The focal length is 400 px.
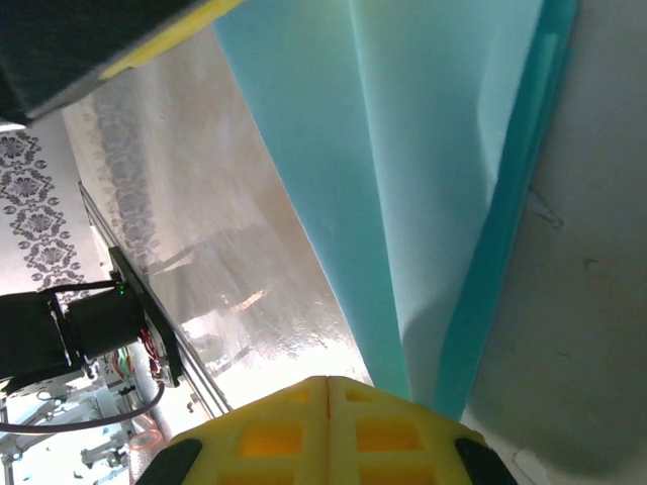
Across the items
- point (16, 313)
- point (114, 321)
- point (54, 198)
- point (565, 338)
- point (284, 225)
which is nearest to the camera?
point (565, 338)

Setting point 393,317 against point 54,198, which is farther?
point 54,198

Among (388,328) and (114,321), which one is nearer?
(388,328)

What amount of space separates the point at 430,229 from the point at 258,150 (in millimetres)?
70

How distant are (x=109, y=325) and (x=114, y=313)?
1.2 centimetres

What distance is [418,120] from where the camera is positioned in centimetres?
7.4

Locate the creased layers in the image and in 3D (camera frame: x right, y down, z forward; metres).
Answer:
[425, 172], at (0.019, -0.014, 0.076)

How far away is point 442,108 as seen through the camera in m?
0.069

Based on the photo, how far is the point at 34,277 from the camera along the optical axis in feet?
2.091

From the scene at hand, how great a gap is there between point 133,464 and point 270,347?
66.2cm

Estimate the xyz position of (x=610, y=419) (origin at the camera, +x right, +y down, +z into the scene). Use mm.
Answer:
(45, 27, 62)

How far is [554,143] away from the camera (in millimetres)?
57

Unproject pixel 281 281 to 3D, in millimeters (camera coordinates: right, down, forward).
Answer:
(-15, 12, 142)

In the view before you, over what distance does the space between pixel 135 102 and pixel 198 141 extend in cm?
9.2

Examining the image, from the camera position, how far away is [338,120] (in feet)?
0.305

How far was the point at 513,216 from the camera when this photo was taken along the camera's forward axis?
0.064 meters

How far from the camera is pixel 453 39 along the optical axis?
2.49 inches

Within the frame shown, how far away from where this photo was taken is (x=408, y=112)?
2.96 inches
